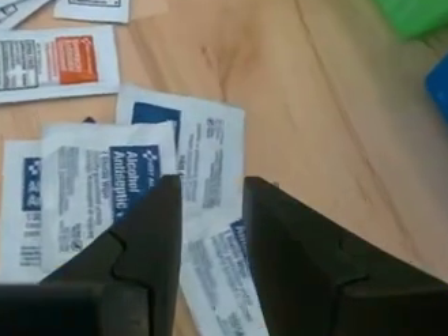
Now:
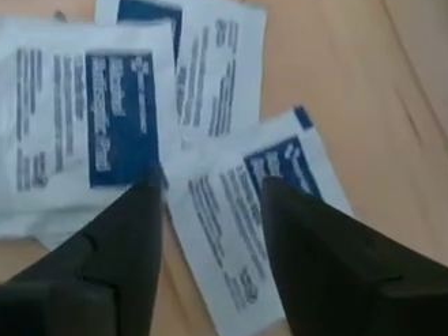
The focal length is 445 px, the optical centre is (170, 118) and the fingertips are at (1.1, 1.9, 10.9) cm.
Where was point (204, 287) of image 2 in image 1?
[202, 327]
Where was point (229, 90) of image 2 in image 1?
[218, 172]
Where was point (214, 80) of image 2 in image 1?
[206, 165]
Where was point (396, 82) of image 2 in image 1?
[349, 159]
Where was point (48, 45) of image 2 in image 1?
[82, 142]
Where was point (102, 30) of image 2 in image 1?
[121, 129]
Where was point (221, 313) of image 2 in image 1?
out of view
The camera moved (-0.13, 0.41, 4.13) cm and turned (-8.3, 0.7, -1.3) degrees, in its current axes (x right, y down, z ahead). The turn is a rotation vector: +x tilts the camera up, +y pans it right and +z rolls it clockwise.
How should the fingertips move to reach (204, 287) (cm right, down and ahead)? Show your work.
In image 1: (202, 327)
Lens distortion: small
With the camera's turn undone = (202, 327) rotated by (8.3, -0.7, 1.3) degrees = (191, 253)
Disparity in y = 253 - 287 = -34 px
Pixels from centre = 253 - 118 = 135 px
Depth = (focal length × move down - pixels from centre × move ahead) / disparity = (445 × 0.41 - 135 × 4.13) / (-34) = (182.45 - 557.55) / (-34) = -375.1 / (-34) = 11.0 cm
Right of the camera = (x - centre x) × depth / focal length = (204 - 170) × 11.0 / 445 = 0.8 cm
Down from the camera = (y - centre y) × depth / focal length = (287 - 118) × 11.0 / 445 = 4.2 cm
Offset = (right, down, depth) - fingertips = (0.8, 4.2, 11.0) - (1.1, 1.9, 10.9) = (-0.3, 2.3, 0.1) cm
Between the fingers? no
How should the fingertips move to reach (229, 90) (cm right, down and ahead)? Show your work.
In image 1: (218, 172)
Lens distortion: small
With the camera's turn undone = (218, 172) rotated by (8.3, -0.7, 1.3) degrees = (212, 108)
Disparity in y = 108 - 90 = 18 px
Pixels from centre = 108 - 118 = -10 px
Depth = (focal length × move down - pixels from centre × move ahead) / disparity = (445 × 0.41 - (-10) × 4.13) / 18 = (182.45 - (-41.3)) / 18 = 223.75 / 18 = 12.4 cm
Right of the camera = (x - centre x) × depth / focal length = (229 - 170) × 12.4 / 445 = 1.6 cm
Down from the camera = (y - centre y) × depth / focal length = (90 - 118) × 12.4 / 445 = -0.8 cm
Offset = (right, down, depth) - fingertips = (1.6, -0.8, 12.4) - (1.1, 1.9, 10.9) = (0.5, -2.7, 1.5) cm
Between the fingers? no
